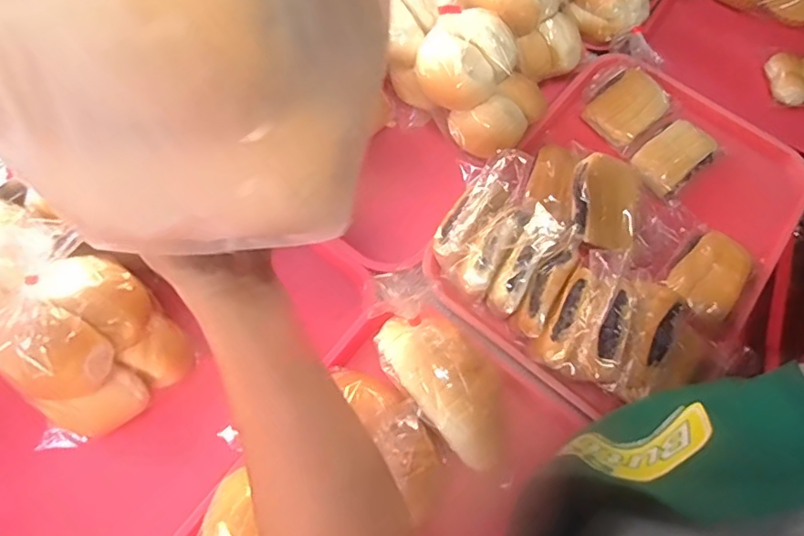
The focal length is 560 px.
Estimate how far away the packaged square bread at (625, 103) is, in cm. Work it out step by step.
Endpoints: (598, 133), (656, 82)
Physical size: about 9.8 cm
Size in pixels = sqrt((656 - 598)^2 + (133 - 82)^2) = 77 px
Depth = focal length * physical size / size in pixels = 560 * 9.8 / 77 = 71.3 cm
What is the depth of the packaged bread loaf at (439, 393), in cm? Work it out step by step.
Endpoints: (385, 322), (499, 455)
Physical size: about 15.5 cm
Size in pixels = sqrt((499 - 385)^2 + (455 - 322)^2) = 175 px
Depth = focal length * physical size / size in pixels = 560 * 15.5 / 175 = 49.6 cm
